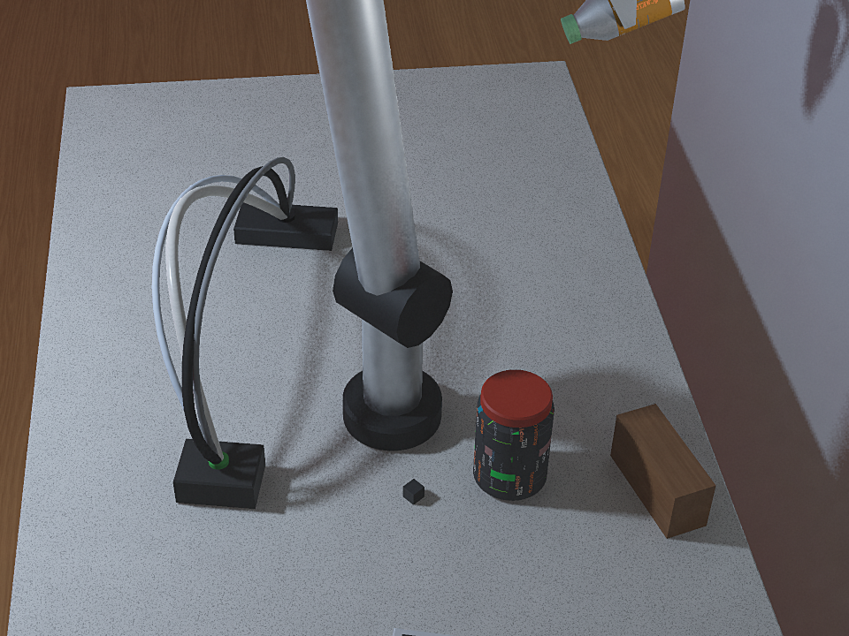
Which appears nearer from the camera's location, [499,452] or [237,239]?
[499,452]

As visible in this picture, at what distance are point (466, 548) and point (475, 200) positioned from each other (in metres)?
0.60

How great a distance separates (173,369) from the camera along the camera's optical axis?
58.29 inches

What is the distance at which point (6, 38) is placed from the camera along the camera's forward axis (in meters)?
3.73

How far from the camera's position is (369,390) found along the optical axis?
154.9 centimetres

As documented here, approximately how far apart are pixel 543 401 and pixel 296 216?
1.727 feet

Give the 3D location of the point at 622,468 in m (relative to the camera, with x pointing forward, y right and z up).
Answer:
(1.546, 0.216, -0.165)

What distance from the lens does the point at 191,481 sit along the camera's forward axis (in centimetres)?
148.1

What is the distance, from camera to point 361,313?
1.47 metres

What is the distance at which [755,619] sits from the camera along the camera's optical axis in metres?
1.41

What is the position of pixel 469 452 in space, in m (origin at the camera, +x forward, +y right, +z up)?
(1.567, 0.049, -0.149)

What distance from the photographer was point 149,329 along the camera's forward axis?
1.71m

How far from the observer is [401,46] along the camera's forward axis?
12.267 feet

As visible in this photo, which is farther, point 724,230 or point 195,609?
point 724,230

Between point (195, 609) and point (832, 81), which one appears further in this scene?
point (832, 81)

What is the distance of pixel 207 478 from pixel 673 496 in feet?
1.59

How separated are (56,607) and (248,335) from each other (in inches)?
16.94
